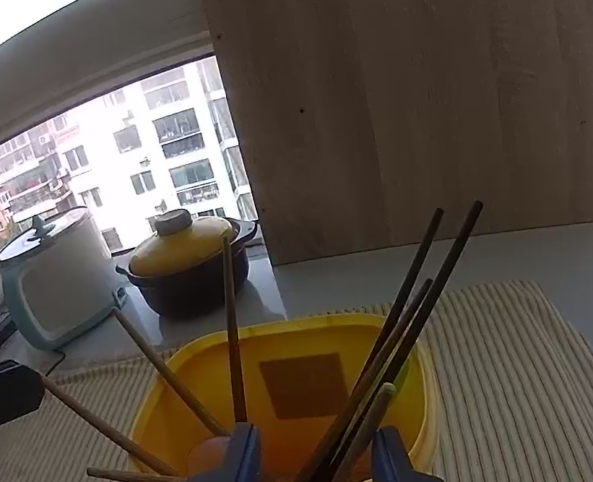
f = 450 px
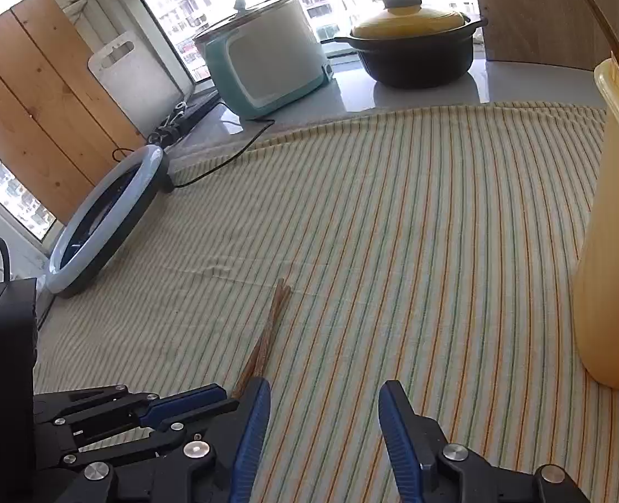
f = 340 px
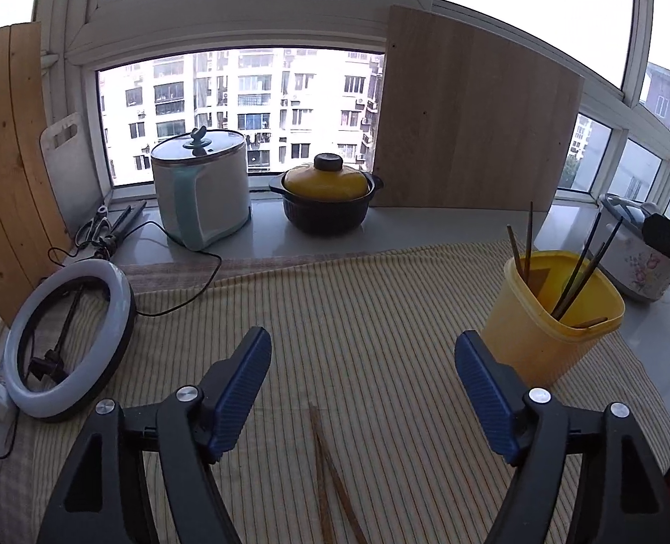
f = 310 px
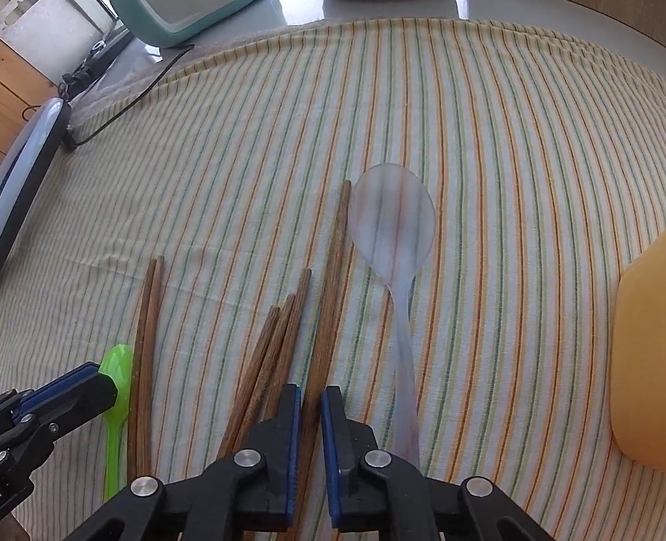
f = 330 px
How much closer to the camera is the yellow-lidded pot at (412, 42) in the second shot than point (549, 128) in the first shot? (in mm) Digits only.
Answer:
207
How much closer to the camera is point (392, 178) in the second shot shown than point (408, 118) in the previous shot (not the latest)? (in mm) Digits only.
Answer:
238
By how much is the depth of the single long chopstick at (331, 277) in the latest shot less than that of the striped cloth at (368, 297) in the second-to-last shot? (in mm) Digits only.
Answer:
274
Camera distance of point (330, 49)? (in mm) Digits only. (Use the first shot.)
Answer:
518
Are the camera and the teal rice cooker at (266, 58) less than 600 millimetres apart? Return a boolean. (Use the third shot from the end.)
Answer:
True
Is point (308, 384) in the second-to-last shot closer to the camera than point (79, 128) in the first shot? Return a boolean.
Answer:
True
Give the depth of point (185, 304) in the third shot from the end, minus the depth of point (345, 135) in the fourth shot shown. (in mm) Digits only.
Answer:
105
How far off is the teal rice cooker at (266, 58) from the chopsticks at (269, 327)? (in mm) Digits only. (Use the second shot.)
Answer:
355
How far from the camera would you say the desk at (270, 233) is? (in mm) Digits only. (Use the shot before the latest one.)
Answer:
519
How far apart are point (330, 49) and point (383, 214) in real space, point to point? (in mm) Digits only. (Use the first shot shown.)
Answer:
231
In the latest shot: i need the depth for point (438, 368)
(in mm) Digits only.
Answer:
118
